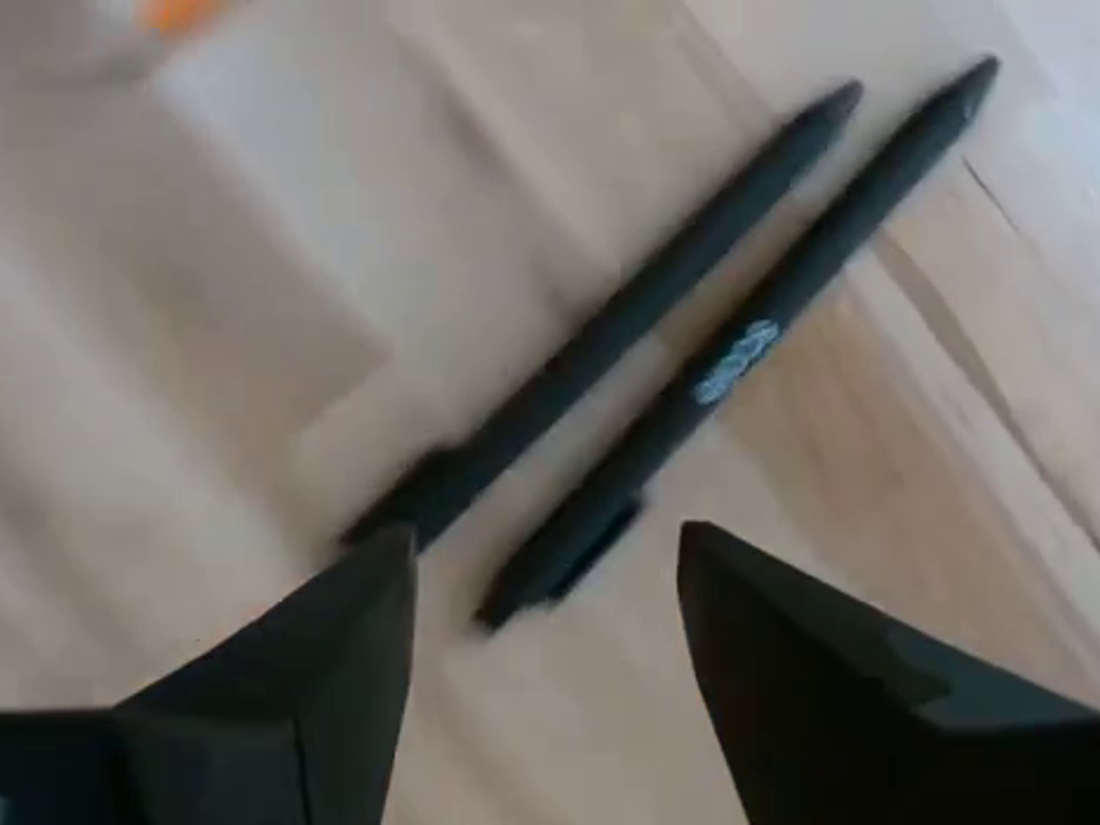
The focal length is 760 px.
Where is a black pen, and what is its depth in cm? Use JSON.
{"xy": [598, 508], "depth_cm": 15.2}
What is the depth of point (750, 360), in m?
0.150
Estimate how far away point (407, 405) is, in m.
0.153
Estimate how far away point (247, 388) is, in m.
0.153
